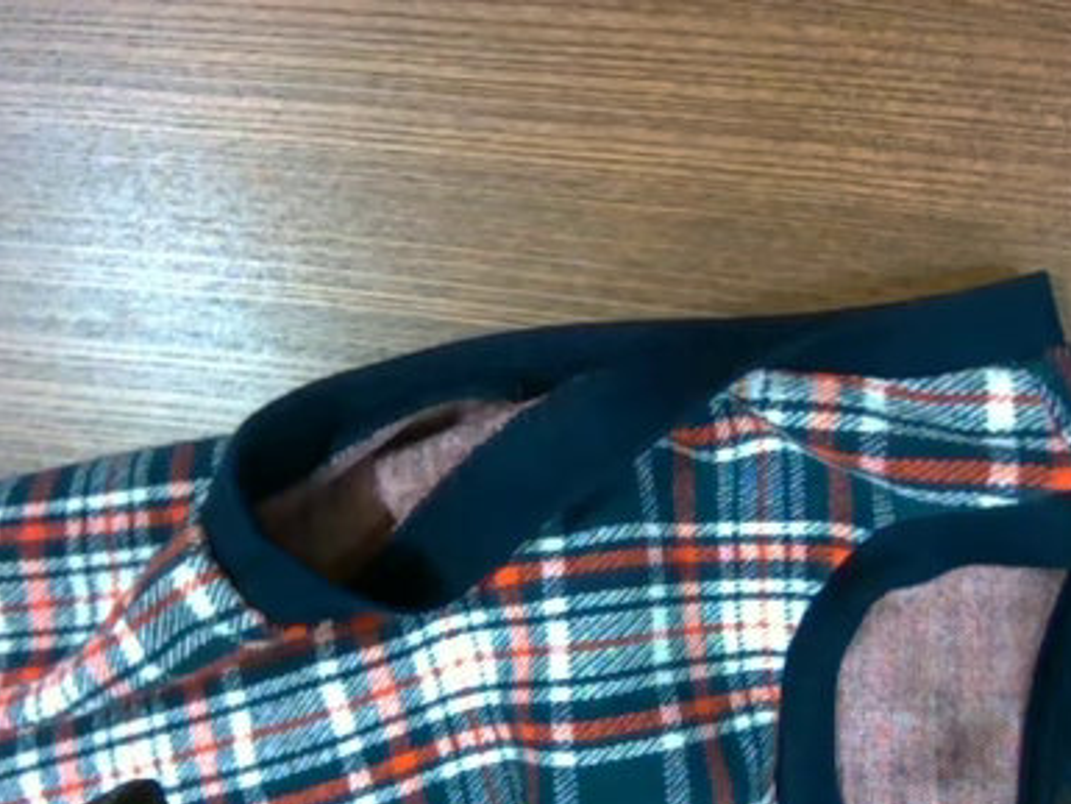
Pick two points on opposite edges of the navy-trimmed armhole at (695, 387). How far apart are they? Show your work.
Physical size ≈ 19.5 cm
Opposite edges: (211, 549), (1038, 274)
Size in pixels = √((1038 − 211)² + (549 − 274)²) = 872 px
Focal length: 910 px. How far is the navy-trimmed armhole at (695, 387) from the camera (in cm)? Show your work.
Distance from the camera = focal length × physical size ÷ size in pixels = 910 × 19.5 ÷ 872 = 20.3 cm
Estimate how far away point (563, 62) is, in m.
0.223
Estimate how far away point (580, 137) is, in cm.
22.5
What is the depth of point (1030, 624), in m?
0.230
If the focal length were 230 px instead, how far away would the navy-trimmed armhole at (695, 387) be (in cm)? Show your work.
Distance from the camera = focal length × physical size ÷ size in pixels = 230 × 19.5 ÷ 872 = 5.1 cm
